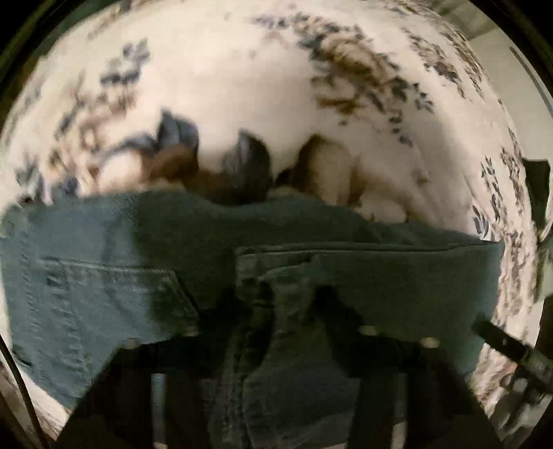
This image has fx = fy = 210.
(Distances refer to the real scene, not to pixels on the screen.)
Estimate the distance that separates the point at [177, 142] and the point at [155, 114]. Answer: About 4.2 cm
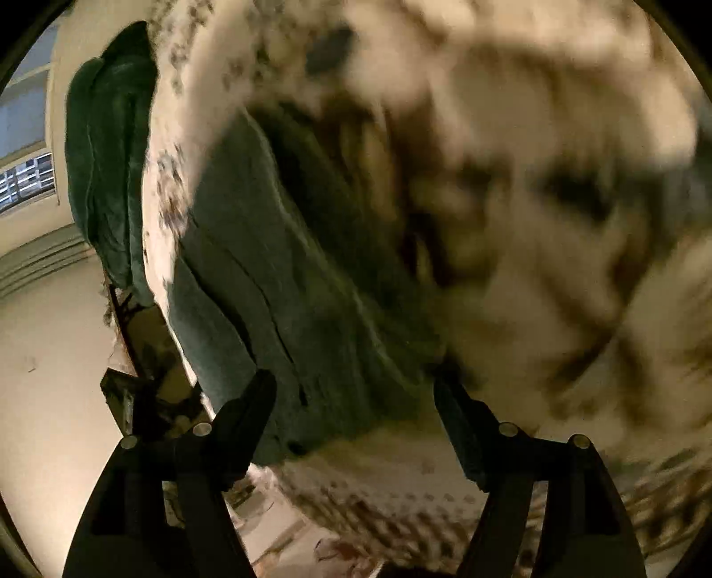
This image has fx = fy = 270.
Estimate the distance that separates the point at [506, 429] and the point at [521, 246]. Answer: About 7.6 cm
